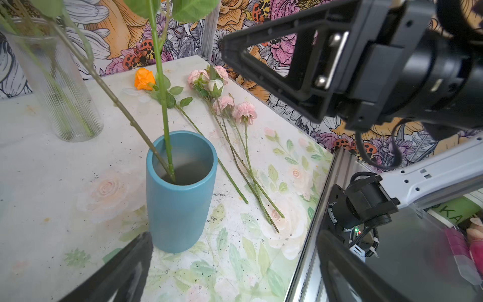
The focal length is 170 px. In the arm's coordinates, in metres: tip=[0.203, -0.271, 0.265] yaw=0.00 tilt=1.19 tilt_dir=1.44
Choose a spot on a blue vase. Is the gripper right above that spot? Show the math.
Blue vase: at (178, 203)
Spot straight below the gripper: (191, 280)
Gap right in the picture ≈ -0.038 m
Gap up in the picture ≈ 0.046 m
Picture right, in the arm's axes = (cos(yaw), sin(yaw)) = (cos(0.00), sin(0.00)) = (1.000, 0.000)
Picture up, in the arm's axes = (-sin(yaw), cos(yaw)) = (0.000, 1.000)
Move = gap right · picture right + gap up · picture up = -0.038 · (1.000, 0.000) + 0.046 · (0.000, 1.000) = (-0.038, 0.046) m
Goal = tip + move = (0.203, -0.271) + (-0.038, 0.046) = (0.165, -0.225) m
Length of the move = √((-0.038)² + 0.046²) = 0.060 m
Lined up (within 0.02 m)? 0.060 ≥ 0.02, so no
